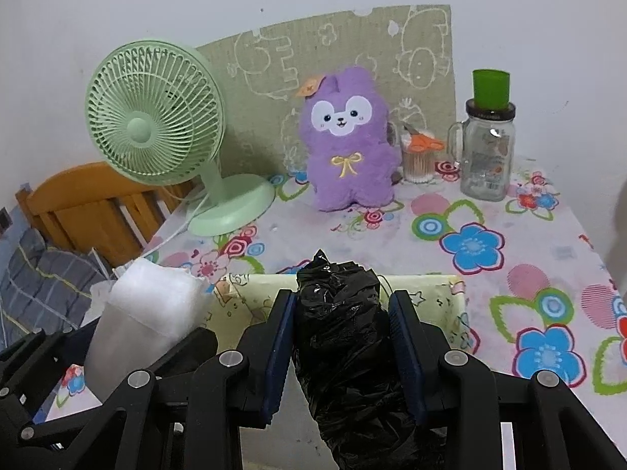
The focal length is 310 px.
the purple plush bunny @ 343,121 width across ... 12 centimeters.
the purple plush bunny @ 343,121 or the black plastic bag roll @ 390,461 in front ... The black plastic bag roll.
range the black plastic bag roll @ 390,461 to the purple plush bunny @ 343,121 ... 42 centimeters.
